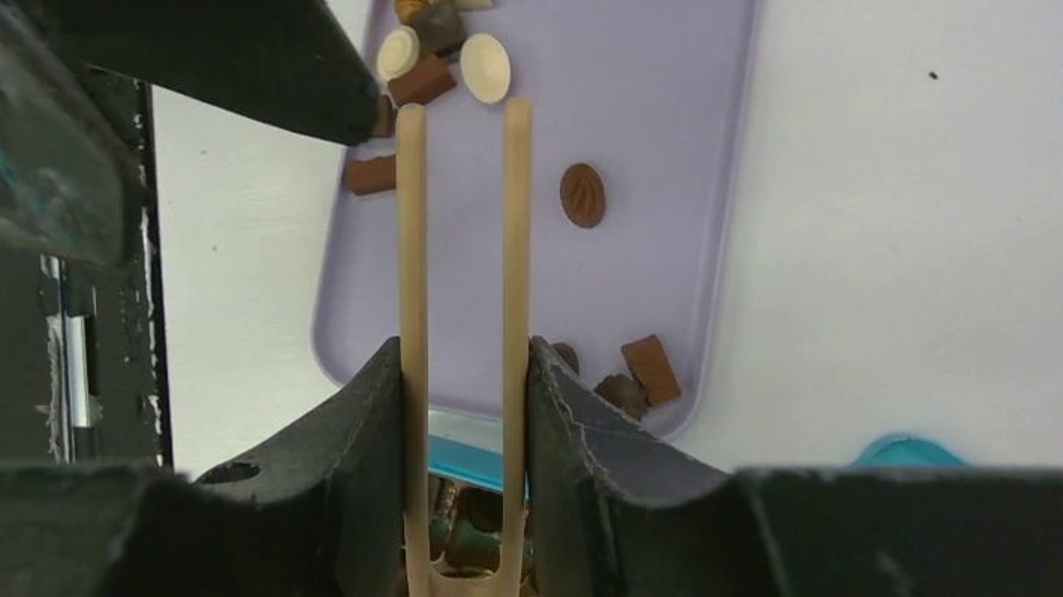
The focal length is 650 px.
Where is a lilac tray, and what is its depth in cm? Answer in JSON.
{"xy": [623, 33], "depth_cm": 37.2}
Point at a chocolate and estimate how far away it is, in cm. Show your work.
Location: (425, 83)
Edge pixels: (393, 100), (447, 67)
Span in pixels = sqrt((447 - 393)^2 + (100 - 67)^2) = 63 px
True span: about 3.6 cm
Depth = focal length * true span / span in pixels = 650 * 3.6 / 63 = 37.1 cm
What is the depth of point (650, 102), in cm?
36.7
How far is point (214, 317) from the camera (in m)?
0.398
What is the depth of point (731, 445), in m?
0.352
